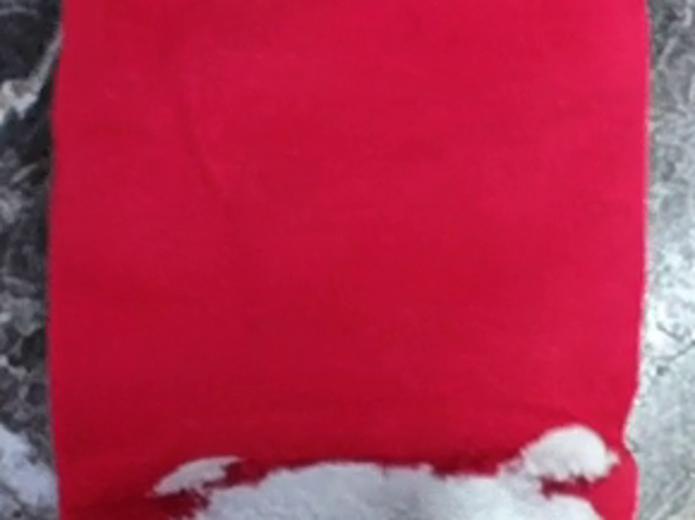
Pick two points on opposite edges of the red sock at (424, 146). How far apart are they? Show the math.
Physical size ≈ 8.2 cm
Opposite edges: (58, 146), (645, 146)
Size in the image = 645 - 58 = 587 px
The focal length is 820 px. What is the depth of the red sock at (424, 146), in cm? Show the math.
Depth = focal length · physical size / size in the image = 820 · 8.2 / 587 = 11.5 cm
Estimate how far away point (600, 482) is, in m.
0.114
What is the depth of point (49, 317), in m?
0.101
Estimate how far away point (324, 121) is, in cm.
10.6
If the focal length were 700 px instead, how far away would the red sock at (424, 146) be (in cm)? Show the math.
Depth = focal length · physical size / size in the image = 700 · 8.2 / 587 = 9.8 cm
